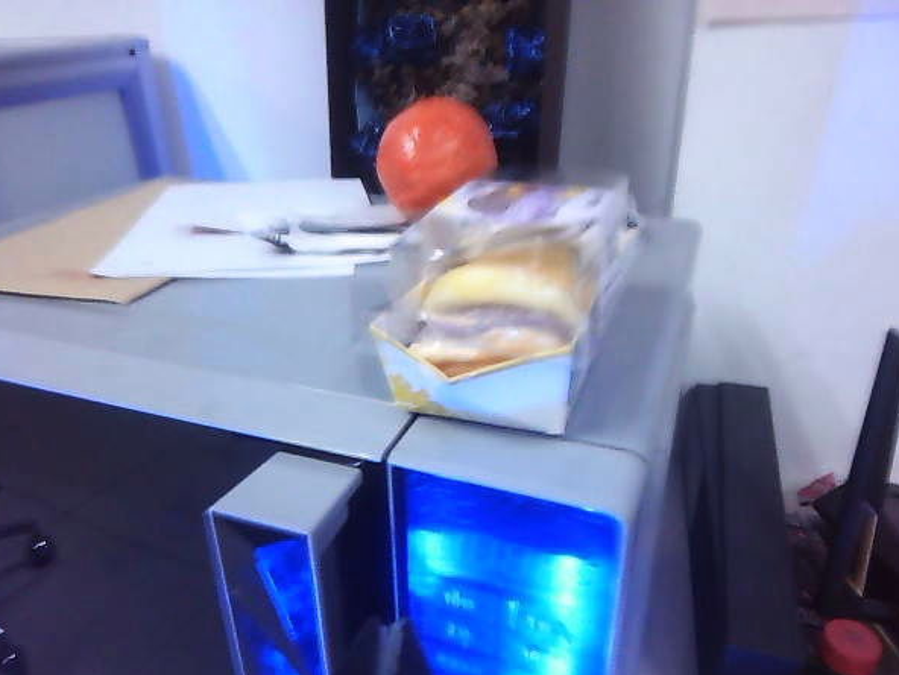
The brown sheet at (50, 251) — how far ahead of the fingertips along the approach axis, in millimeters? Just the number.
304
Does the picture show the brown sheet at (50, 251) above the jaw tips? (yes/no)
yes
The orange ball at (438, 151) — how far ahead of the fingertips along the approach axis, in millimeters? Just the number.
363
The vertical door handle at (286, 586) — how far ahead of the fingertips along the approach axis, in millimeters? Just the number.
82
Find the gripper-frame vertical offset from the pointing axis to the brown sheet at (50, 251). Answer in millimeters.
down: 72
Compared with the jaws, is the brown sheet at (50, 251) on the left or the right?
left
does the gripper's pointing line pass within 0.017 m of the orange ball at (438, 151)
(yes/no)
no
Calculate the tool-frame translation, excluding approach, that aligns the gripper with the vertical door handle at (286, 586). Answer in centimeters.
left: 4; down: 9
